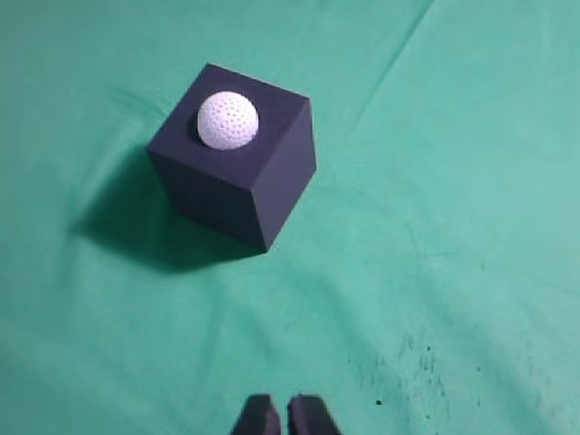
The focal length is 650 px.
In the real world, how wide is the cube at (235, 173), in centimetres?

Approximately 10.9 centimetres.

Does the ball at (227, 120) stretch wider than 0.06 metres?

No.

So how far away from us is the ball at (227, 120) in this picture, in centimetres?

Approximately 40.6 centimetres.

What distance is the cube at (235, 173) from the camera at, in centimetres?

Approximately 39.9 centimetres.

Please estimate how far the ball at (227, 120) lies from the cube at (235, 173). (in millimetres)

Approximately 35 millimetres.

